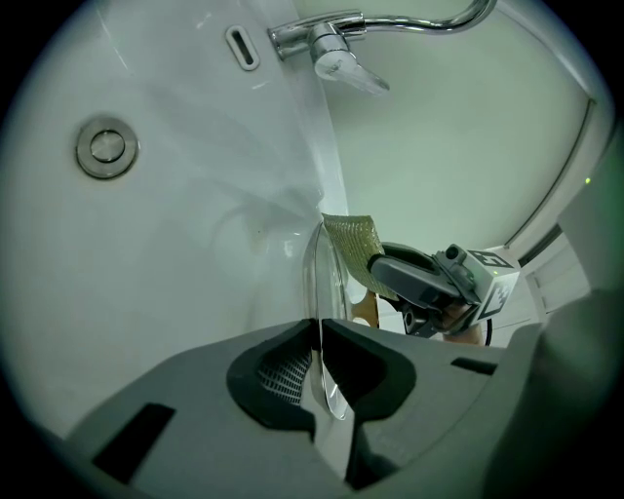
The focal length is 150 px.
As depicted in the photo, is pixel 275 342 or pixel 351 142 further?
pixel 351 142

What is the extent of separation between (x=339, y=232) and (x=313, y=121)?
203 millimetres

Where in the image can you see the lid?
(329, 283)

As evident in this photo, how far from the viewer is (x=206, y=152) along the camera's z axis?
0.140 meters

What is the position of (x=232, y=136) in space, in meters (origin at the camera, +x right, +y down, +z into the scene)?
(-0.097, -0.135, 0.140)

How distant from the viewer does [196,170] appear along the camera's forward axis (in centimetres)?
14.3

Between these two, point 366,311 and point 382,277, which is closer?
point 382,277

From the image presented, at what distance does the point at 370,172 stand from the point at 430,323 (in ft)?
1.565

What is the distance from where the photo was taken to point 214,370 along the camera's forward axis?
0.129 feet

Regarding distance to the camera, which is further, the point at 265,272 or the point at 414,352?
the point at 265,272

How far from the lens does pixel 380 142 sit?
36.9 centimetres

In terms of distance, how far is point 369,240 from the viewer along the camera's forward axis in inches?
5.85

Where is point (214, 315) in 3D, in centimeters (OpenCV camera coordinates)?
(-12.7, 8.6, 15.9)

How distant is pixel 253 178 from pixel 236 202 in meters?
0.042

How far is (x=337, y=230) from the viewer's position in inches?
6.54

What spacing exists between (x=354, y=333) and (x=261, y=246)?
0.220 m

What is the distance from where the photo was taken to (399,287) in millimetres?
133

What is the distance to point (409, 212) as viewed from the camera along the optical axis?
0.601 meters
